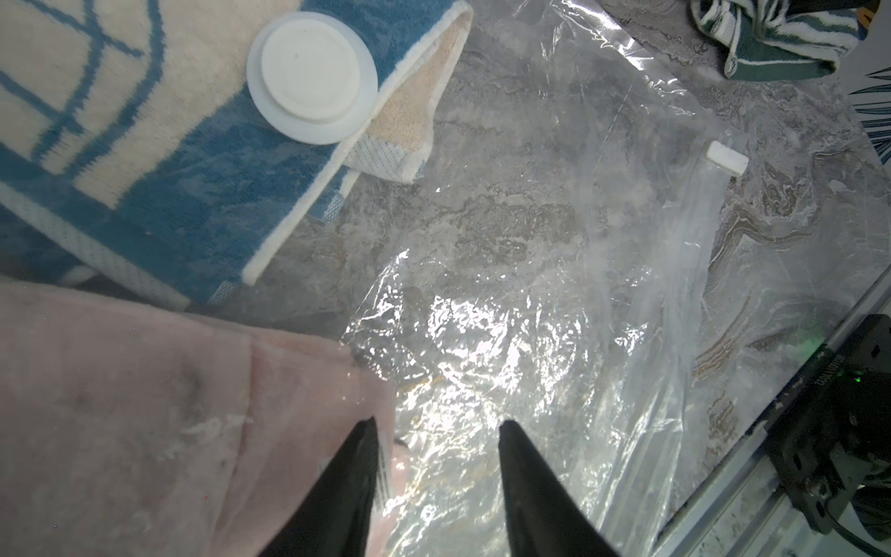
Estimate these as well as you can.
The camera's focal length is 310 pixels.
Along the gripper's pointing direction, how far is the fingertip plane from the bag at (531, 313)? About 9.8 cm.
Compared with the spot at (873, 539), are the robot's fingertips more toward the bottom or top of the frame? The robot's fingertips are nearer the top of the frame than the spot at (873, 539).
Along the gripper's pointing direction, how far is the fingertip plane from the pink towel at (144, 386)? About 1.7 cm.
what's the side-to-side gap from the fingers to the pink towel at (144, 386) 10.4 cm left, approximately.
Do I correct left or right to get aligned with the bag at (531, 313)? Right!
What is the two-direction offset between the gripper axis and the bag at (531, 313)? It's 5.7 cm right and 2.5 cm down.
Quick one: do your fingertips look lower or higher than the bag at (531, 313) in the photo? The fingertips are lower in the photo.
